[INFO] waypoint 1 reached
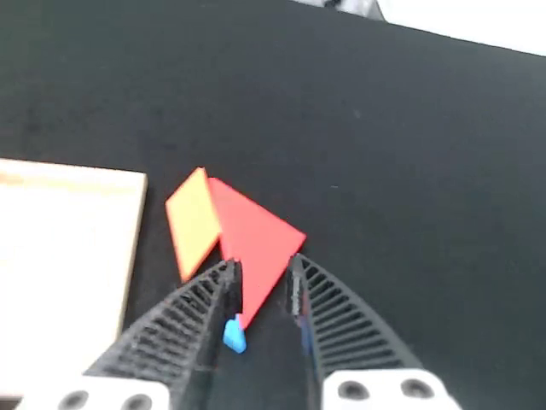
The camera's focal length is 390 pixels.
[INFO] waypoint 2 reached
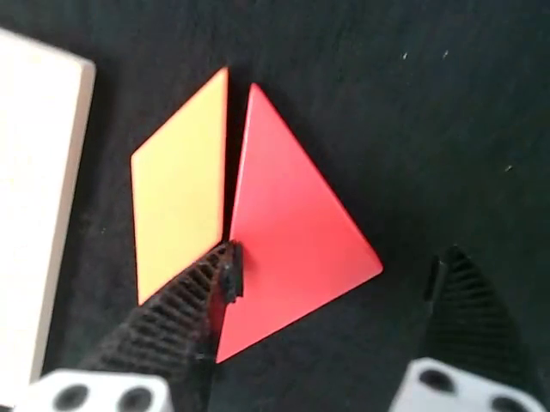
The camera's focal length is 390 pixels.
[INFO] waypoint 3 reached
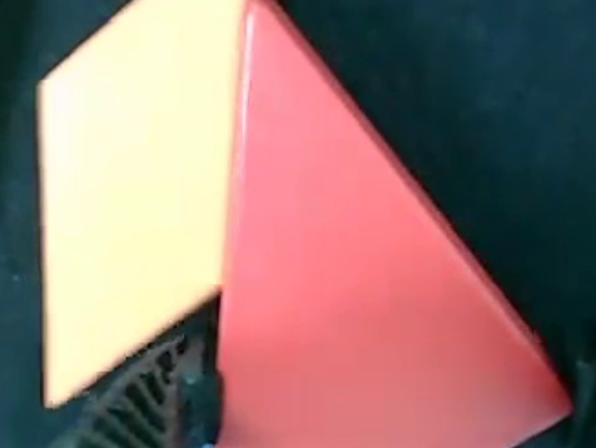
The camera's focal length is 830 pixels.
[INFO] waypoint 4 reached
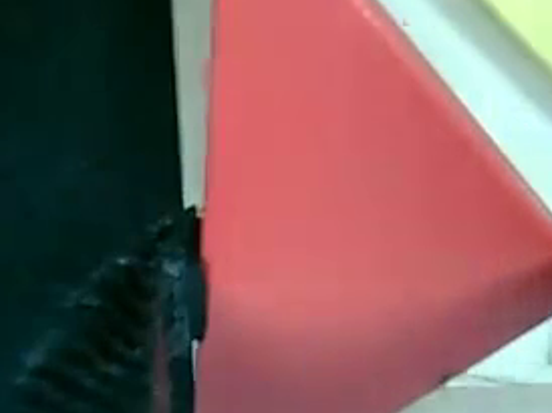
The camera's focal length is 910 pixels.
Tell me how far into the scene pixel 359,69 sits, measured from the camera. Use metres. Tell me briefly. The camera sees pixel 359,69 at a depth of 0.107 metres.
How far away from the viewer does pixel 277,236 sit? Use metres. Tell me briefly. From the lens, pixel 277,236 is about 0.118 metres away.
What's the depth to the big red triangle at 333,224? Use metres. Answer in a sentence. From where the picture was taken, the big red triangle at 333,224 is about 0.117 metres away.
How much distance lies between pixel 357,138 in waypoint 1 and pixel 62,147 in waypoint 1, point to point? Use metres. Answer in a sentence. The direct distance between pixel 357,138 in waypoint 1 and pixel 62,147 in waypoint 1 works out to 0.195 metres.
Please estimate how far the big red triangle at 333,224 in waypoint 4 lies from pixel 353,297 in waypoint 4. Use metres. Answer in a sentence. A straight line from the big red triangle at 333,224 in waypoint 4 to pixel 353,297 in waypoint 4 would be 0.011 metres long.
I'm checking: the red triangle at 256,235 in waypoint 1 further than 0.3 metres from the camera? No.
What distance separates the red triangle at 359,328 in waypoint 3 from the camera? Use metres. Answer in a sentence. Seen from the camera, the red triangle at 359,328 in waypoint 3 lies at a depth of 0.113 metres.
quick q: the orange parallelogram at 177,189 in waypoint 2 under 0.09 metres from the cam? No.
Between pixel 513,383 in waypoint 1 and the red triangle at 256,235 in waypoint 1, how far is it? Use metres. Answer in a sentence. From the red triangle at 256,235 in waypoint 1 to pixel 513,383 in waypoint 1 it is 0.160 metres.
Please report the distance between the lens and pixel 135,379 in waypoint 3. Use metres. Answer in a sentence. The estimated depth of pixel 135,379 in waypoint 3 from the camera is 0.112 metres.
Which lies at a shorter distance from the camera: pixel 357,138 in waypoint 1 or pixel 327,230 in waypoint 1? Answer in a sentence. Of pixel 357,138 in waypoint 1 and pixel 327,230 in waypoint 1, the shallower in depth is pixel 327,230 in waypoint 1.
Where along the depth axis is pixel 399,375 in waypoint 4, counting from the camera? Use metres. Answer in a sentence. The camera sees pixel 399,375 in waypoint 4 at a depth of 0.128 metres.
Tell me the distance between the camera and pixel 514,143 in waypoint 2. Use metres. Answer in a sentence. In camera coordinates, pixel 514,143 in waypoint 2 has a depth of 0.118 metres.
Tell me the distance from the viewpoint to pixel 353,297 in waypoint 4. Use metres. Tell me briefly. The scene depth at pixel 353,297 in waypoint 4 is 0.122 metres.
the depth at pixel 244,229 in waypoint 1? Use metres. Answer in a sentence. The estimated depth of pixel 244,229 in waypoint 1 from the camera is 0.224 metres.
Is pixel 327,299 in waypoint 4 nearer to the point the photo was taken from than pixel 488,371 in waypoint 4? Yes.
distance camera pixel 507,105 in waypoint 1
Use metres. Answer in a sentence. The camera is separated from pixel 507,105 in waypoint 1 by 0.342 metres.
